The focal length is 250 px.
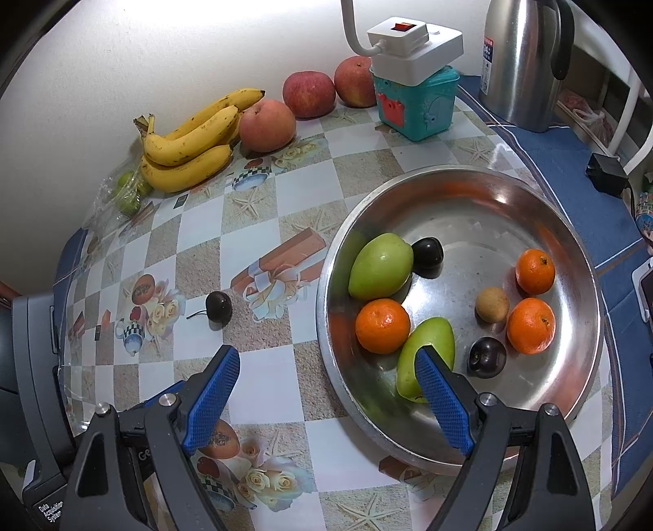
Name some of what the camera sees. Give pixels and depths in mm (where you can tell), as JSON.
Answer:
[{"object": "steel bowl", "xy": [482, 184], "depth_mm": 176}, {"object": "teal box", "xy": [416, 102], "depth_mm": 190}, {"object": "steel kettle", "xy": [526, 61]}]

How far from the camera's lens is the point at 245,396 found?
0.183 m

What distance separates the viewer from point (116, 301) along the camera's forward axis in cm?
26.7

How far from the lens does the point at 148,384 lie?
0.208m

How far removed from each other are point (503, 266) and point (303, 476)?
0.233 metres

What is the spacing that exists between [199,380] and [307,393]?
108 mm

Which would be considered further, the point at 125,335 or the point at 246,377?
the point at 125,335

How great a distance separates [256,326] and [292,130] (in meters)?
0.233

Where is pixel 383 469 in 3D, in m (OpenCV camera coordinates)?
(0.042, 0.136, 0.139)

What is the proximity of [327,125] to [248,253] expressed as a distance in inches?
8.00

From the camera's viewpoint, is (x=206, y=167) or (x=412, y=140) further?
(x=206, y=167)

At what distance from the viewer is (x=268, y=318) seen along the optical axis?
0.204 meters

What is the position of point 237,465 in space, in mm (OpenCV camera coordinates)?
(-74, 156, 159)

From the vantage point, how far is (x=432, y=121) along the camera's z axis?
0.707 feet

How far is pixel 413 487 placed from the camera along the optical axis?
0.418 ft

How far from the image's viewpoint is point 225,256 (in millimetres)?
237

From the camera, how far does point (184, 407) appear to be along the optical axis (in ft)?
0.220

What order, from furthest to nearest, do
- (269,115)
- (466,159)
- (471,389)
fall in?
(269,115), (466,159), (471,389)
